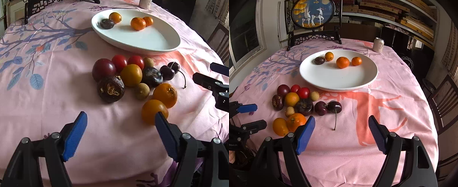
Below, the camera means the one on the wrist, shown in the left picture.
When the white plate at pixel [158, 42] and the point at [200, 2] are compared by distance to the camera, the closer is the white plate at pixel [158, 42].
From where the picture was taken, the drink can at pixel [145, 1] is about 17.1 inches away.
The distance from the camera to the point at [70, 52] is 8.8 inches.
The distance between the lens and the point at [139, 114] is 6.5 inches.
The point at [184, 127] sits 6.0 inches from the camera.
